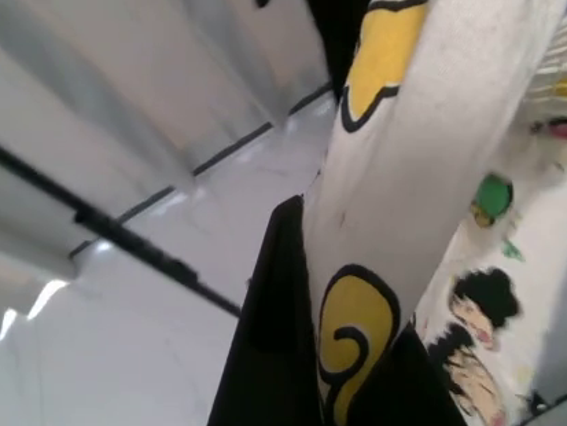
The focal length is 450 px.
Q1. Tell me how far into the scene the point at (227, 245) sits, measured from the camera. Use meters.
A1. roughly 1.42 m

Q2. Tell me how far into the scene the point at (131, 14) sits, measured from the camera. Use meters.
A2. roughly 1.15 m

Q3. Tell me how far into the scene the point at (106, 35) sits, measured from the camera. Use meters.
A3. roughly 1.17 m

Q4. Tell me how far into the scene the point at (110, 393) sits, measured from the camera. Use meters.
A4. roughly 1.32 m

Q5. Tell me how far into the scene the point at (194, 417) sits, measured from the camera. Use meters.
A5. roughly 1.19 m

